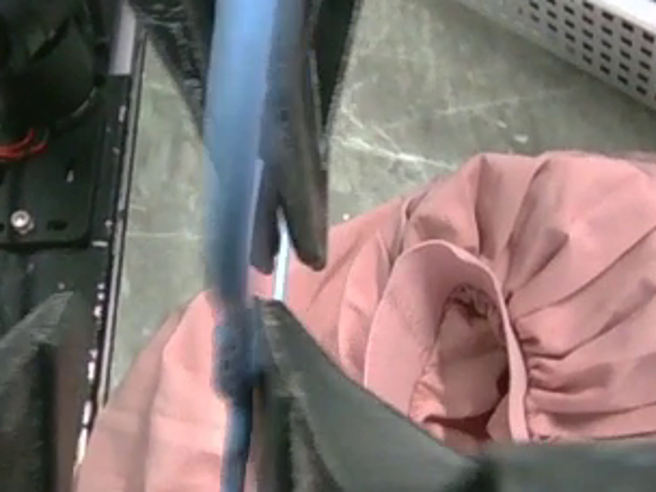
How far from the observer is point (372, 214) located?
481mm

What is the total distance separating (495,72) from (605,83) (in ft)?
0.189

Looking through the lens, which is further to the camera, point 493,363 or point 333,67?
point 493,363

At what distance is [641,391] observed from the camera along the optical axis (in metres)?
0.356

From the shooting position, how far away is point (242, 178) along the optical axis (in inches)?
4.67

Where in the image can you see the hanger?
(251, 98)

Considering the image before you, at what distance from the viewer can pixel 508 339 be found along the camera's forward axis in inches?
13.82

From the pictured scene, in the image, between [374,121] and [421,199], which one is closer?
[421,199]

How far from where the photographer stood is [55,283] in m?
0.481

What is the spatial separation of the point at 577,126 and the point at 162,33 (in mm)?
377

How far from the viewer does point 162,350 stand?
1.338 ft

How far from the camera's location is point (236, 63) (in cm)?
11.4

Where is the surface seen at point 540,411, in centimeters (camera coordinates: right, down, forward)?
(7.6, 6.0, 36.1)

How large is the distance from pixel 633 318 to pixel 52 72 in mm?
308

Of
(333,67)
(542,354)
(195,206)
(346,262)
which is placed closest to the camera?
(333,67)

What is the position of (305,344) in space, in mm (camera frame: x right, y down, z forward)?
(-3, 12, 117)

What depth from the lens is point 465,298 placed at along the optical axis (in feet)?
1.233

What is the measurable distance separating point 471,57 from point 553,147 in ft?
0.241
